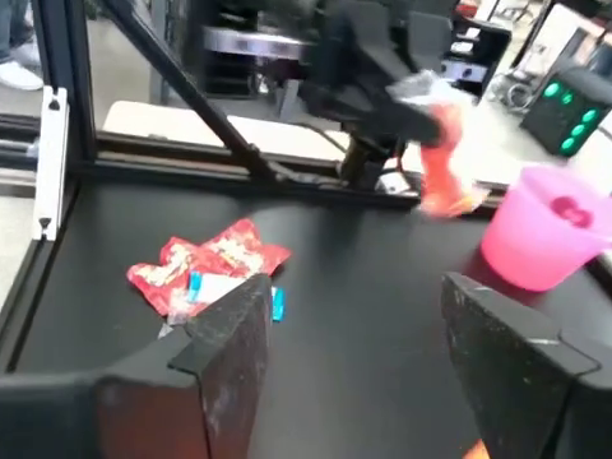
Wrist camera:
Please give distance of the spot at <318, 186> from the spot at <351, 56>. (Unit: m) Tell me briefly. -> Best guess: 0.362 metres.
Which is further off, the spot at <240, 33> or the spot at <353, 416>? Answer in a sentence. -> It's the spot at <353, 416>.
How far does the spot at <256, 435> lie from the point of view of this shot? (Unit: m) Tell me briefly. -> Roughly 0.323 metres from the viewpoint.
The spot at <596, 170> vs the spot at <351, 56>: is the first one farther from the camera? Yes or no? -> yes
